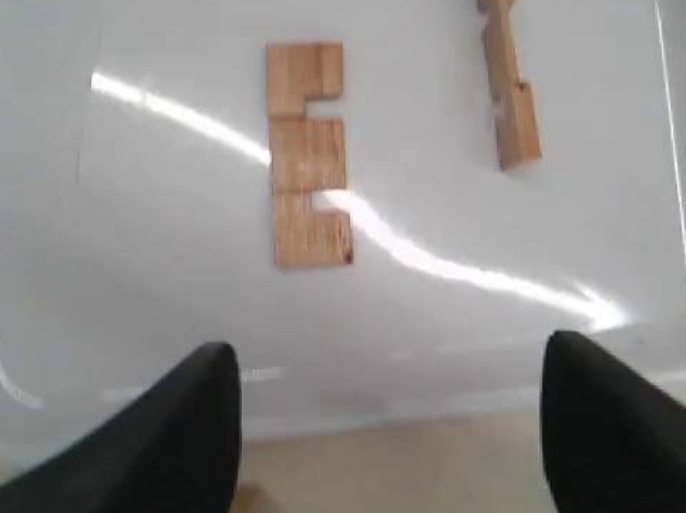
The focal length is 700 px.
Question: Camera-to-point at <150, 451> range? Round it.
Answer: Around 8 cm.

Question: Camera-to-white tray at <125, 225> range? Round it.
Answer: Around 23 cm.

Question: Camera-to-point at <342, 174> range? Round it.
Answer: Around 23 cm.

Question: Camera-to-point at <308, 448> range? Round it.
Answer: Around 23 cm.

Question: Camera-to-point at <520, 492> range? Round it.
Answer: Around 23 cm.

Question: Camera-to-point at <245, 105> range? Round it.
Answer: Around 23 cm.

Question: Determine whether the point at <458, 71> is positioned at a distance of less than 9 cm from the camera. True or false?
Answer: False.

